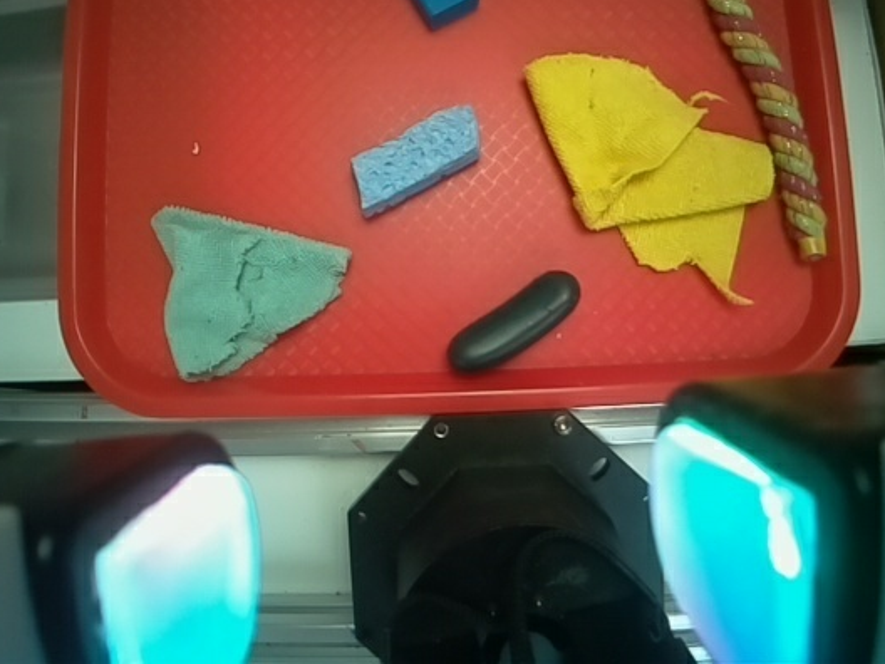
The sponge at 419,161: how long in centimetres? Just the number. 6.5
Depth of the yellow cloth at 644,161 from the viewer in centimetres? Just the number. 27.1
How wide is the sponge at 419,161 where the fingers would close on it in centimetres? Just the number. 2.9
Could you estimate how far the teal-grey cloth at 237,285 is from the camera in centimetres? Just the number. 27.2
